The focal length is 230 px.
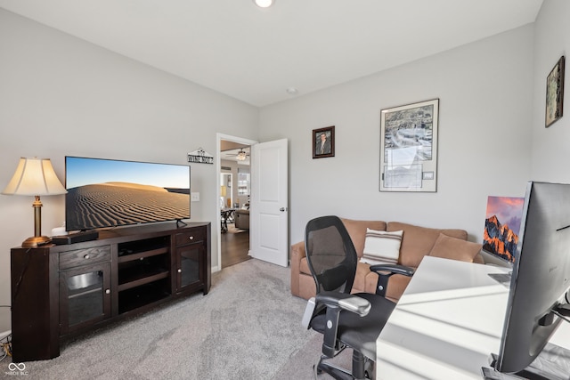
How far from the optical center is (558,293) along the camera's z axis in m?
0.62

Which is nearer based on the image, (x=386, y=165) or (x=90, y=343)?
(x=90, y=343)

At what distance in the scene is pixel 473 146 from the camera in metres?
2.36

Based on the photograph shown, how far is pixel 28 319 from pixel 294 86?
362 centimetres

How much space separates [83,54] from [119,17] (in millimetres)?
668

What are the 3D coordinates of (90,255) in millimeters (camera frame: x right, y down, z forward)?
(-1616, 547, 1889)

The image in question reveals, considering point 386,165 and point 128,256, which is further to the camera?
point 386,165

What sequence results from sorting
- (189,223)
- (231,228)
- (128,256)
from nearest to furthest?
(128,256) → (189,223) → (231,228)

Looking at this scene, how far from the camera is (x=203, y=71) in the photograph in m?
2.91

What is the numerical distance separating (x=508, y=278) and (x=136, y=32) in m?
3.47

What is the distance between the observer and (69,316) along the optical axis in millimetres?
1793

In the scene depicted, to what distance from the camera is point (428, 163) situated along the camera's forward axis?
8.49ft

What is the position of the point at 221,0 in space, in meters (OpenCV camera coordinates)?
(-0.50, -1.50, 1.80)

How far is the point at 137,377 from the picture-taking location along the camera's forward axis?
5.06 feet

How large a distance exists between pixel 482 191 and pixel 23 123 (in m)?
4.33

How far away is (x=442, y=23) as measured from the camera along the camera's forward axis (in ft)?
6.77

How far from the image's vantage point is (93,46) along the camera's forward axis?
2354mm

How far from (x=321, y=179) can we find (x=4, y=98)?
132 inches

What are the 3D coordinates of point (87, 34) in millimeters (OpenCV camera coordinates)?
(-1916, -1514, 2209)

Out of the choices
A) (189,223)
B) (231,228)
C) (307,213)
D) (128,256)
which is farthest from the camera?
(231,228)

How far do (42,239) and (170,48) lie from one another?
2124 millimetres

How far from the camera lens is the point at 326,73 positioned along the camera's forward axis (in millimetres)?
2967
